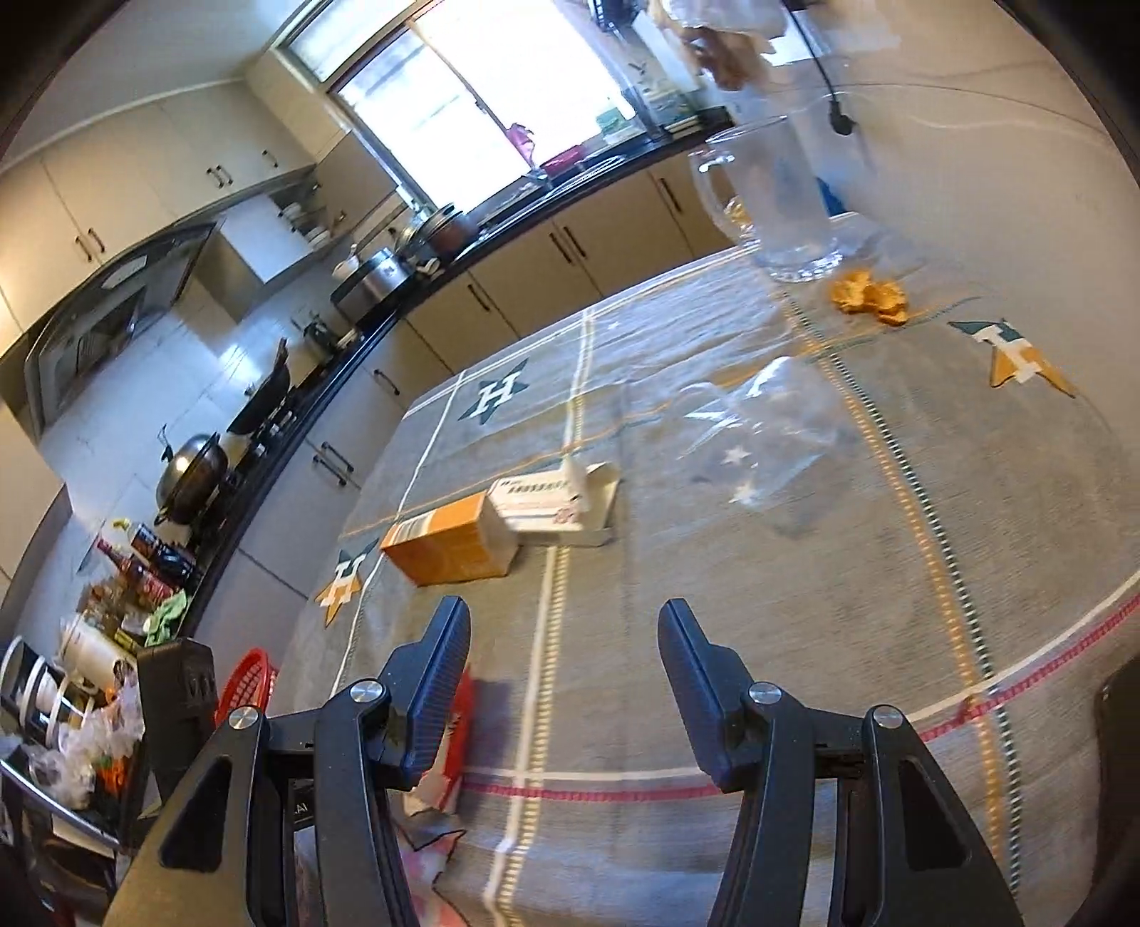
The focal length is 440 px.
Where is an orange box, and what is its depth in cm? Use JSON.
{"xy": [457, 542], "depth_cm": 28.5}
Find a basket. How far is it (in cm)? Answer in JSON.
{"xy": [235, 697], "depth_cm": 44.0}
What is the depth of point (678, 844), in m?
0.127
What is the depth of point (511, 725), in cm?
20.9
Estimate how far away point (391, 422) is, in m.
1.425
